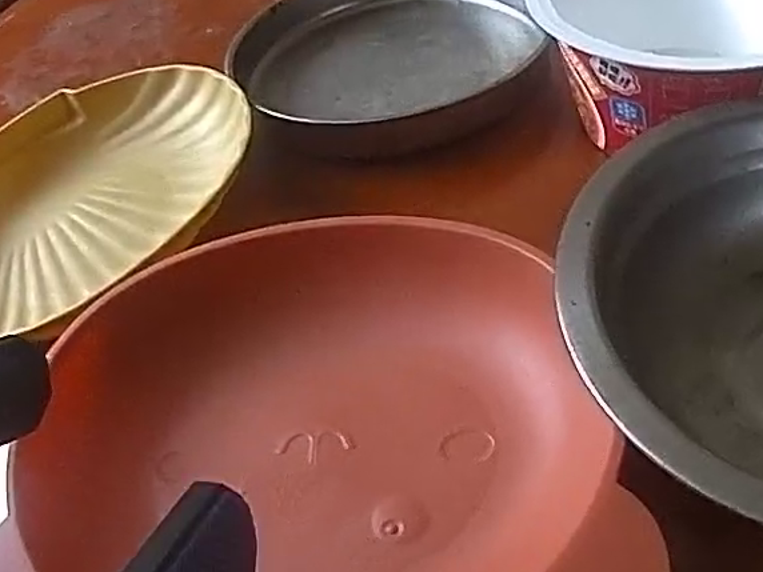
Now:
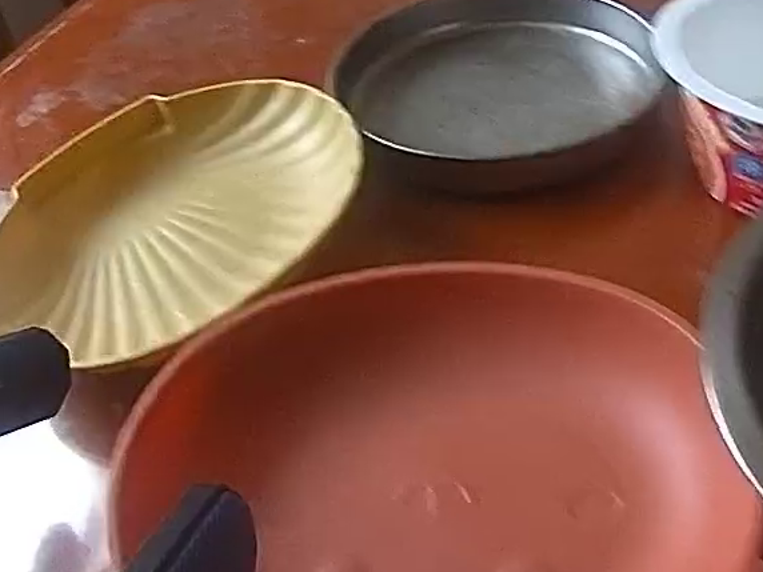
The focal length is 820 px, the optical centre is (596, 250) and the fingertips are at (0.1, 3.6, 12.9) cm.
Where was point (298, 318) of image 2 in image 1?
[179, 282]
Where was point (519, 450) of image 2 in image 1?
[394, 395]
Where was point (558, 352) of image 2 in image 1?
[430, 297]
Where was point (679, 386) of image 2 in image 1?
[542, 321]
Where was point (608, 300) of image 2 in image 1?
[476, 243]
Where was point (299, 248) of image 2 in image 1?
[189, 219]
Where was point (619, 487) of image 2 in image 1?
[490, 425]
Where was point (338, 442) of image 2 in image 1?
[221, 399]
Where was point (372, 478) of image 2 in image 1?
[254, 430]
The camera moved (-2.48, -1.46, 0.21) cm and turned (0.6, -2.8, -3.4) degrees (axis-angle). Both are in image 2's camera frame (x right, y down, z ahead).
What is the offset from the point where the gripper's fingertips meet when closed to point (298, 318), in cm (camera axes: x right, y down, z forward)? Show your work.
Same point in image 1: (179, 282)
Lens distortion: too large to triangulate
Depth ≈ 21.4 cm
Right of the camera ≈ -8.2 cm
Down from the camera ≈ 1.9 cm
From the fingertips = (right, down, depth) − fingertips = (-8.2, 1.9, 21.4) − (0.1, 3.6, 12.9) = (-8.3, -1.7, 8.5) cm
Between the fingers? no
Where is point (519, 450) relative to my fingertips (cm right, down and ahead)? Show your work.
Same point in image 1: (394, 395)
Lens distortion: small
Without the rotation = (394, 395) rotated by (-0.6, 2.8, 3.4) degrees = (427, 391)
Disparity in x = 427 − 519 = -92 px
Pixels from centre = 427 − 596 = -169 px
Depth = (focal length × move right − pixels from centre × move ahead) / disparity = (820 × (-2.48) − (-169) × 0.21) / (-92) = (-2033.6 − (-35.49)) / (-92) = -1998.11 / (-92) = 21.7 cm
Right of the camera ≈ -2.1 cm
Down from the camera ≈ 5.4 cm
From the fingertips = (right, down, depth) − fingertips = (-2.1, 5.4, 21.7) − (0.1, 3.6, 12.9) = (-2.2, 1.8, 8.8) cm
Between the fingers? no
